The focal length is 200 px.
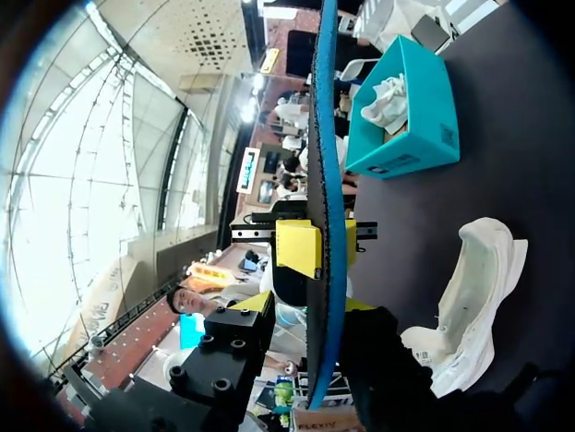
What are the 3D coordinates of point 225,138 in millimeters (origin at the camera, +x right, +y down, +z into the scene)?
(-2329, -2857, 6588)

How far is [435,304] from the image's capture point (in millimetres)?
269

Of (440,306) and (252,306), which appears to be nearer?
(252,306)

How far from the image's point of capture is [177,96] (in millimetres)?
4470

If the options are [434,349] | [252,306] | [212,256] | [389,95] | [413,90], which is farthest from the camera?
[212,256]

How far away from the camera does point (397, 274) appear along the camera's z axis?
431mm

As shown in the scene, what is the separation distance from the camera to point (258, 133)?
6915 mm

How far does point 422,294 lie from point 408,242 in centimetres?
14.2

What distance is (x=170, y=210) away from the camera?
542.0 cm

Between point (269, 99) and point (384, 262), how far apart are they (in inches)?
277.27

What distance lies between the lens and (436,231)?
31.7cm

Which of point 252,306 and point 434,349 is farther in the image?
point 434,349

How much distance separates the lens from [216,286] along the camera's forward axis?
4.504 metres

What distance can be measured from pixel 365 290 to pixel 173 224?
6.414 metres

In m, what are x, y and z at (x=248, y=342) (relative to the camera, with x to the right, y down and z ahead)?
(-0.017, 0.050, 0.065)

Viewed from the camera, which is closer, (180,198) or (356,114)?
(356,114)

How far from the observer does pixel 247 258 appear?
10.640ft

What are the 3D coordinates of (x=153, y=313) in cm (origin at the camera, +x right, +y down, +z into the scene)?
(-268.9, 187.5, 280.7)

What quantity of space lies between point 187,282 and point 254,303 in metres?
5.599

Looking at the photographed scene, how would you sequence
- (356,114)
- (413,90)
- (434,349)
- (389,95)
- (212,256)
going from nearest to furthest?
1. (434,349)
2. (413,90)
3. (389,95)
4. (356,114)
5. (212,256)

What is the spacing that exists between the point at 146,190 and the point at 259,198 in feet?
13.351

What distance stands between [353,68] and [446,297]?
1.954 metres

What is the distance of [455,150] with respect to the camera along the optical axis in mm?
252
